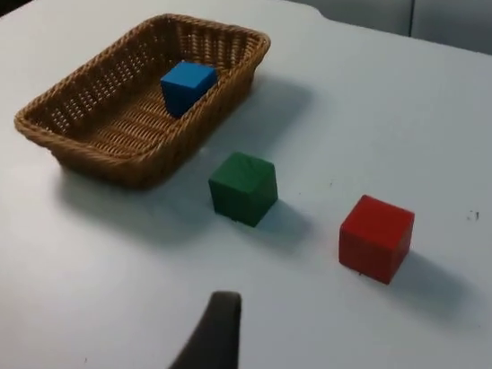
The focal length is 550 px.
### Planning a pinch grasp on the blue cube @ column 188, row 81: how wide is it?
6.6 centimetres.

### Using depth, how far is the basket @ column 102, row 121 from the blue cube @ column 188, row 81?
13.1 centimetres.

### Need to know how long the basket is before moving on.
29.4 centimetres.

